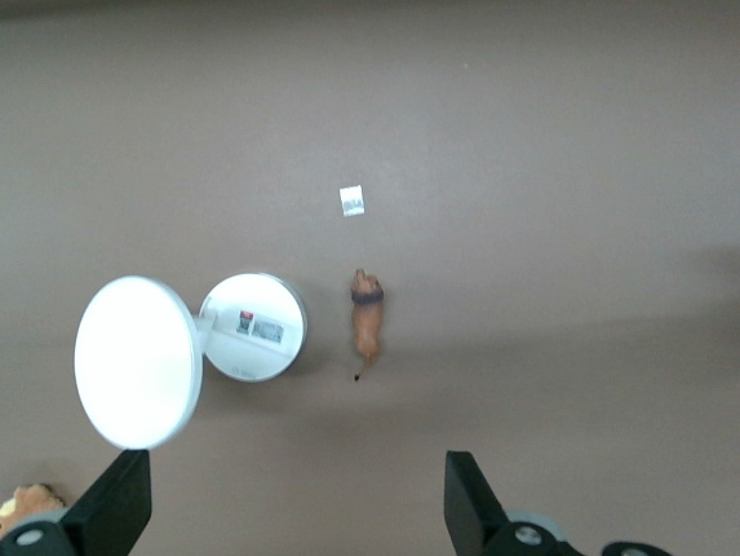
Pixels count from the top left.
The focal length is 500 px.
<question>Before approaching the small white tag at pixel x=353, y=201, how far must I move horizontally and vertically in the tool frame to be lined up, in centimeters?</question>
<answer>You'd move 3.5 centimeters right and 10.8 centimeters up.</answer>
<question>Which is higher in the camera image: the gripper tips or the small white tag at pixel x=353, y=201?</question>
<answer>In the camera image, the small white tag at pixel x=353, y=201 appears higher than the gripper tips.</answer>
